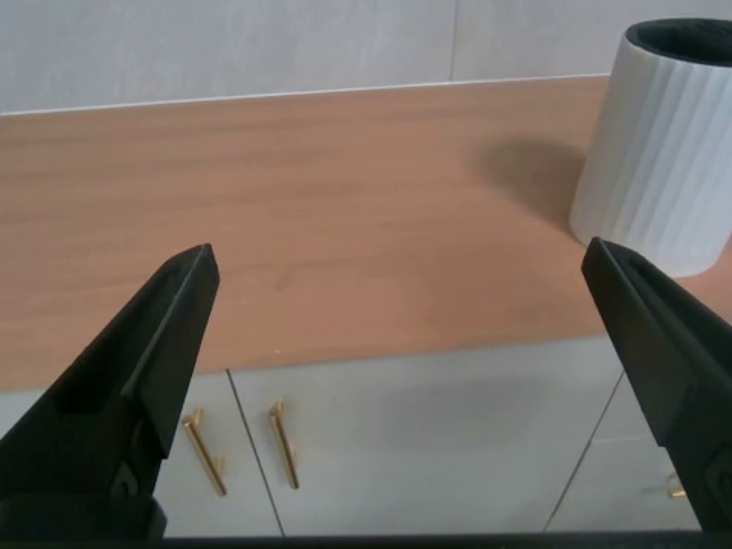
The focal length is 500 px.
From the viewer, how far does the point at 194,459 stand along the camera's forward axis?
50.5 cm

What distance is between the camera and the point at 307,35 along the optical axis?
81.0 centimetres

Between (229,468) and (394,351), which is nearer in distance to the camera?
(394,351)

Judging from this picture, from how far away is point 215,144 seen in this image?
717mm

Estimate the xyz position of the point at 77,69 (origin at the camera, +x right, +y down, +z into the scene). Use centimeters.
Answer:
(-46.9, -33.3, 80.1)

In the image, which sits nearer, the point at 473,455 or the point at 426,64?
the point at 473,455

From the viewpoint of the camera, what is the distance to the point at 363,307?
445mm

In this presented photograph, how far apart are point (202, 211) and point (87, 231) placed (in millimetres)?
124

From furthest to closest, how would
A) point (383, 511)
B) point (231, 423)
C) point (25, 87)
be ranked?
point (25, 87)
point (383, 511)
point (231, 423)

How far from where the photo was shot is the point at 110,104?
0.844 metres

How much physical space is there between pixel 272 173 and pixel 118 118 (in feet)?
1.139

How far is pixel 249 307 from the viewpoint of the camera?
447 mm

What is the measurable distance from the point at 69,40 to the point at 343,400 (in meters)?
0.726

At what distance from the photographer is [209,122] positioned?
77.9 centimetres

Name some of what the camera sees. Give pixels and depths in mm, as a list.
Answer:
- white holder (697, 138): 387 mm

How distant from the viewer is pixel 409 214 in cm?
56.1

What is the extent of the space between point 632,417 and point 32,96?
1013 mm

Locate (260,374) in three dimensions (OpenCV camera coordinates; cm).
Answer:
(-8.8, 8.2, 40.9)
